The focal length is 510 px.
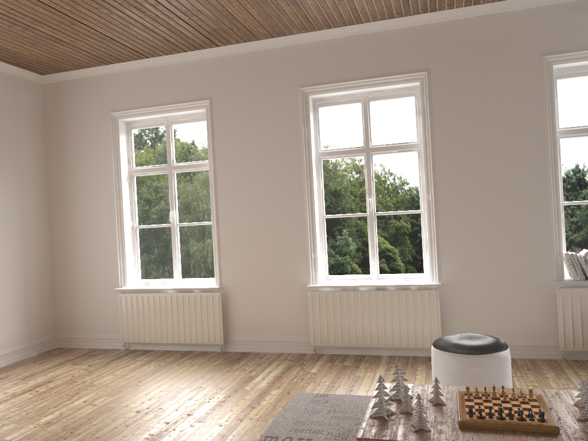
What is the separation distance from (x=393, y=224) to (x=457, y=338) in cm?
161

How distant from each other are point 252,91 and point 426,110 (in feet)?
5.61

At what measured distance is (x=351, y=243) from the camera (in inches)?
199

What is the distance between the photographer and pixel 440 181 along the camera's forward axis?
4.61 m

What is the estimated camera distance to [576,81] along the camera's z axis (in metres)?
4.48

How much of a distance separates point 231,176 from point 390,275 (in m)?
1.87

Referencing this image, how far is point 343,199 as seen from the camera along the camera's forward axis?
200 inches

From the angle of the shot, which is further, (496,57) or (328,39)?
(328,39)

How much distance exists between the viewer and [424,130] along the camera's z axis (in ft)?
15.3

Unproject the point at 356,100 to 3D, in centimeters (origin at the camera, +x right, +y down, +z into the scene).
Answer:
(61, -118, 501)

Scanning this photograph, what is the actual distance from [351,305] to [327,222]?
88 centimetres

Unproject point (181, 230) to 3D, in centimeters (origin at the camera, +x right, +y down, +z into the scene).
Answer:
(-123, 11, 559)

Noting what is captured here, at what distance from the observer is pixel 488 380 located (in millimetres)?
3245

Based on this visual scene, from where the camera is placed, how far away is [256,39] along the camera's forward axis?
4988 mm

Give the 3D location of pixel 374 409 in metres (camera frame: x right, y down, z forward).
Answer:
(0.42, 0.98, 2.66)

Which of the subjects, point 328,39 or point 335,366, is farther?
point 328,39

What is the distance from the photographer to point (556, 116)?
4.49 meters

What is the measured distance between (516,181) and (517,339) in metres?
1.38

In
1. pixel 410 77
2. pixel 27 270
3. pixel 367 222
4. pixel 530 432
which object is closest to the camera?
pixel 530 432

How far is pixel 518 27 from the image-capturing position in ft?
14.5

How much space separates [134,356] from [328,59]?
140 inches

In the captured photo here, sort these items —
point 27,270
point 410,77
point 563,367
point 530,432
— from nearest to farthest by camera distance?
point 530,432
point 563,367
point 410,77
point 27,270

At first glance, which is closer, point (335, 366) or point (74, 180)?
point (335, 366)
